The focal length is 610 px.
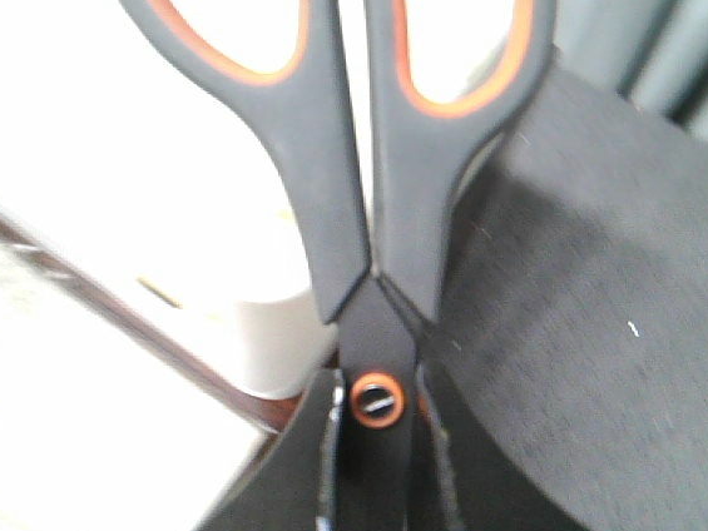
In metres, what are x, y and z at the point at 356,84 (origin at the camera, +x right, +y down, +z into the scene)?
(0.000, -0.034, 0.113)

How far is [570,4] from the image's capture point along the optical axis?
57.0 cm

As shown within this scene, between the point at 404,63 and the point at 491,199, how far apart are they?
1.426 feet

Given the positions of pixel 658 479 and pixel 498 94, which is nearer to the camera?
pixel 498 94

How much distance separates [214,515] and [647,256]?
0.520m

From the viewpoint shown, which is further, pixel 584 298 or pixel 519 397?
pixel 584 298

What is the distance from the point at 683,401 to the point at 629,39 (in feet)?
1.095

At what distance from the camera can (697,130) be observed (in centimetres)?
59.8

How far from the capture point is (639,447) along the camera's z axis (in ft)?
1.410

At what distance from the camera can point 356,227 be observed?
0.114 metres

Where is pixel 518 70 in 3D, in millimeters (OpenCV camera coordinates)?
(30, -36, 111)

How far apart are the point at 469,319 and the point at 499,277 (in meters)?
0.049

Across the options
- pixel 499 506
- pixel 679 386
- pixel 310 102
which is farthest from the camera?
pixel 679 386

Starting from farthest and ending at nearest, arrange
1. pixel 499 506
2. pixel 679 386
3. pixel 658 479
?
pixel 679 386 > pixel 658 479 > pixel 499 506

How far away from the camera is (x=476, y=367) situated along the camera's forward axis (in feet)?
1.472

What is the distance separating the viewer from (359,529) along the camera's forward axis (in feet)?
0.403

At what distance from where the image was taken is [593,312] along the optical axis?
48.4 centimetres

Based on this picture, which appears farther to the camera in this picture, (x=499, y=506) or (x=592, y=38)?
(x=592, y=38)

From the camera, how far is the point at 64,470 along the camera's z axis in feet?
1.274

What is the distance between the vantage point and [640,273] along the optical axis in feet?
1.666

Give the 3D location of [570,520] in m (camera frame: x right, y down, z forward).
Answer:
(0.023, 0.027, 0.066)

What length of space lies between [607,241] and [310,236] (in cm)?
46.4

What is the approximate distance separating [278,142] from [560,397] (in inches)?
15.28
